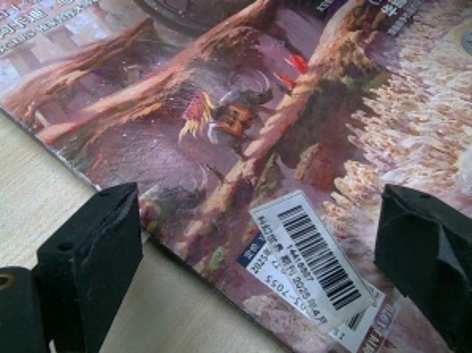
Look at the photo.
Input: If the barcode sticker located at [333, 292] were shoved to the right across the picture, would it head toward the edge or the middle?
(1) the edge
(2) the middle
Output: 1
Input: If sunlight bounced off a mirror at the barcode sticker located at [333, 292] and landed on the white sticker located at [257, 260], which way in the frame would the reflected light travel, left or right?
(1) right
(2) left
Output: 2
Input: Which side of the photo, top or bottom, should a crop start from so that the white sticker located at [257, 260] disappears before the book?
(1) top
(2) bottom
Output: 2
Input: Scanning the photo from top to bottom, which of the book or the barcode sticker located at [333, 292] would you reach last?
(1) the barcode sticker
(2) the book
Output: 1
